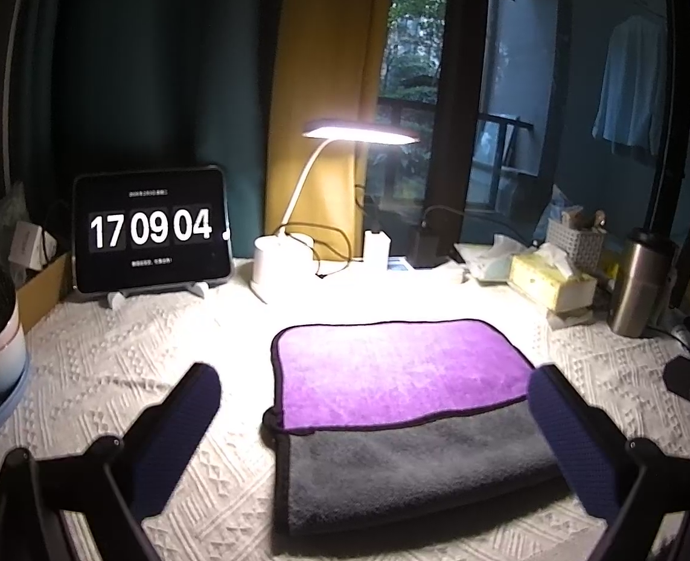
Of the point at column 335, row 432 and the point at column 689, row 299, which lies nearer to the camera?
The point at column 335, row 432

Okay, the point at column 584, row 162 versus the point at column 610, row 119: which one's closer to the camera?
The point at column 610, row 119

So how far away from us is the point at column 328, row 354 in this picture?
41.9 centimetres

From this vantage point, how far off is the point at column 233, row 9?
41.7 centimetres

How much distance lies between the point at column 328, row 354 and the point at column 689, row 299, point to point?
122.9 centimetres

Find the distance between the point at column 96, row 402 and the camera.
29.4 centimetres

